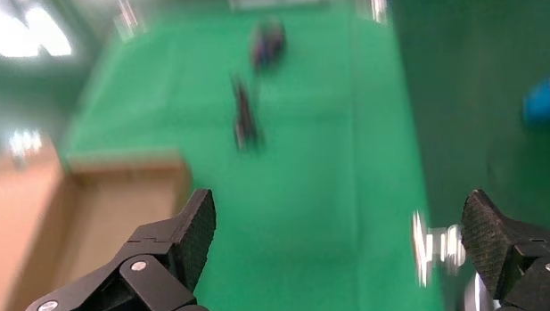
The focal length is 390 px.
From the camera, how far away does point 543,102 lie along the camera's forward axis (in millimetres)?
1421

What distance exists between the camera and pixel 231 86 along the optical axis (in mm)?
725

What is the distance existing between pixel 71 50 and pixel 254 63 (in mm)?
1686

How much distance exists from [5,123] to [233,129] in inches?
62.76

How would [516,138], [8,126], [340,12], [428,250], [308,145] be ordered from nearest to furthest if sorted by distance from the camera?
[428,250], [308,145], [340,12], [516,138], [8,126]

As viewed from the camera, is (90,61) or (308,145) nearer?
(308,145)

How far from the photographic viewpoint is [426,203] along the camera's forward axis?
52.9 centimetres

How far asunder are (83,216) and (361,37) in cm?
57.7

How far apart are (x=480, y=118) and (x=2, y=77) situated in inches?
86.26

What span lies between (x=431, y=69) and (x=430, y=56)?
0.09 metres

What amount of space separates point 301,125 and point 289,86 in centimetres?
9.4

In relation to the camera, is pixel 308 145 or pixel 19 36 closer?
pixel 308 145

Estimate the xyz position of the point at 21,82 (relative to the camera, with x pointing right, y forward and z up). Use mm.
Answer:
(-1185, 1980, 340)

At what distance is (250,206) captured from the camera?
568 millimetres

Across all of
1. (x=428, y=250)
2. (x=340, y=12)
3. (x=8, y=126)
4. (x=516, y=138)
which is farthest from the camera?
(x=8, y=126)

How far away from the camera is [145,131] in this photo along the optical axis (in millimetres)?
686

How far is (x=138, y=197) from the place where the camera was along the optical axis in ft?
1.96

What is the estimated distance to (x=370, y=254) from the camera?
19.50 inches

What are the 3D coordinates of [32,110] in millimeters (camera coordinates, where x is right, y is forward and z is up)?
(-1069, 1850, 198)

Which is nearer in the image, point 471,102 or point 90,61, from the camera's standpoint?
point 471,102

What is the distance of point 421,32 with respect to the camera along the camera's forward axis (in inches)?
71.31

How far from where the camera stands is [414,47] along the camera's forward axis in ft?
5.78

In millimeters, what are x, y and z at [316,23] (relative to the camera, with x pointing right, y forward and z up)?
(88, 805, 268)
